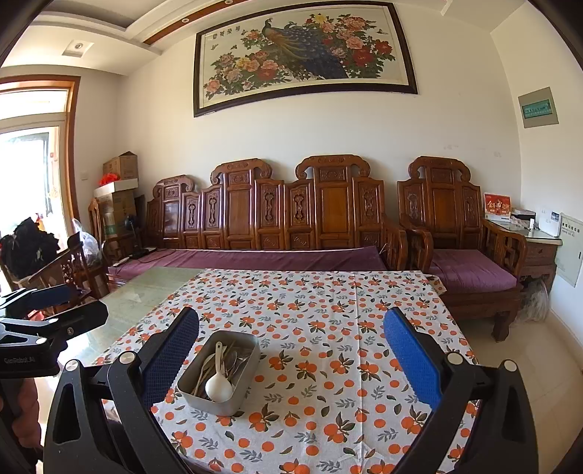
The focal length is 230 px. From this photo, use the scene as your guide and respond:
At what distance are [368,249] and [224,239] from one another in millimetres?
1070

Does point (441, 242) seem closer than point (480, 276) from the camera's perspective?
No

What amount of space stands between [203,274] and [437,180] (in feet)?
5.21

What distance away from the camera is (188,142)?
5.767 feet

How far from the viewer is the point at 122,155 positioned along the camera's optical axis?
5.686ft

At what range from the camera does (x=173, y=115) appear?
5.643ft

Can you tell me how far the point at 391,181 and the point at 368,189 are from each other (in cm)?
20.2

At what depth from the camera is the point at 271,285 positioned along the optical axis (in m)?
0.86

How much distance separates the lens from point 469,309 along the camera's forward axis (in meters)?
0.83

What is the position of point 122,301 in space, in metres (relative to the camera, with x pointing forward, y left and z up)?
(0.738, 0.711, -0.263)

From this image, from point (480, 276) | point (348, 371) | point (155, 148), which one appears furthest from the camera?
point (155, 148)

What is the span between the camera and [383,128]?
1.40 meters

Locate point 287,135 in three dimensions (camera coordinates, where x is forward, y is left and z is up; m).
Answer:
(1.575, 0.032, 0.753)

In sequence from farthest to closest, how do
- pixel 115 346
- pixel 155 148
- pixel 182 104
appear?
pixel 155 148 > pixel 182 104 > pixel 115 346

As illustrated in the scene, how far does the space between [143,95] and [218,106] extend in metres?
1.12

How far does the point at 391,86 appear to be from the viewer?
128.2cm

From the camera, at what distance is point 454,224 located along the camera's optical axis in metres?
1.31

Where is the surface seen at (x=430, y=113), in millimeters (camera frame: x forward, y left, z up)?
(1277, -1018, 926)

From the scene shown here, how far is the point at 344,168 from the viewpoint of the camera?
1.50m

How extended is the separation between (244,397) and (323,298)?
43.7cm

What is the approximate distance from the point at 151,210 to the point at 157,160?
19.47 inches

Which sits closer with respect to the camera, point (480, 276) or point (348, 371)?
point (348, 371)

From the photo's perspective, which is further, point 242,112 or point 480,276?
point 242,112
